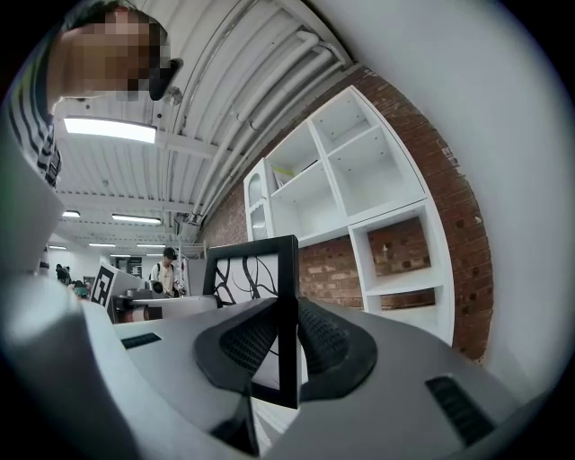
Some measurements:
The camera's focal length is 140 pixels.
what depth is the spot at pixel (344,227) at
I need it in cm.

Roughly 50.6cm.

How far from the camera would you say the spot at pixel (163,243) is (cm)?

Roughly 357.6cm.

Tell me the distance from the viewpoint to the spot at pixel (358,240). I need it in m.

Roughly 0.479m.

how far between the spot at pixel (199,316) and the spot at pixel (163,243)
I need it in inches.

Roughly 211.7in.

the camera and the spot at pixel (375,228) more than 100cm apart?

No.

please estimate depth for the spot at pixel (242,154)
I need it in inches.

Roughly 63.1in.

